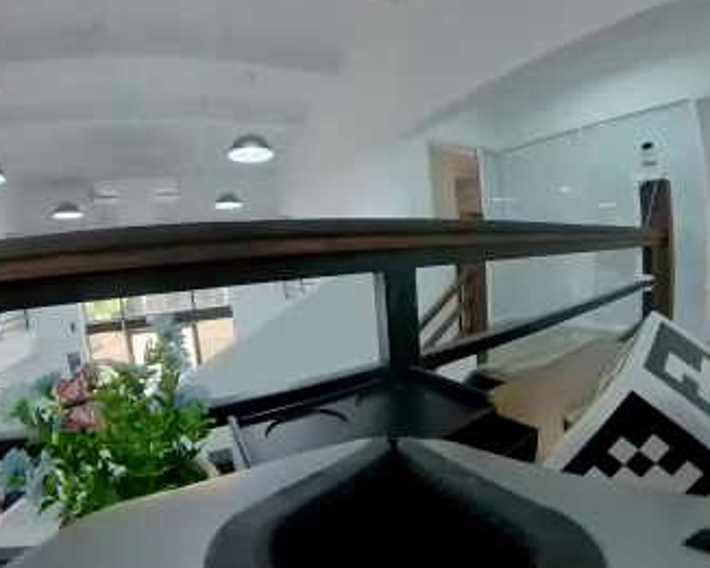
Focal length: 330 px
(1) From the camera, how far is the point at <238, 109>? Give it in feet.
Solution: 16.0 ft
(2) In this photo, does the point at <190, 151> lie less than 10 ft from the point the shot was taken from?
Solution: no
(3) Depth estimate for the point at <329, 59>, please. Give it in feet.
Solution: 13.8 ft
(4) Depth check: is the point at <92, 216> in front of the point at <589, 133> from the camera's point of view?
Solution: no
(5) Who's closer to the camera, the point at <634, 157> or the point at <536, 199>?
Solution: the point at <634, 157>
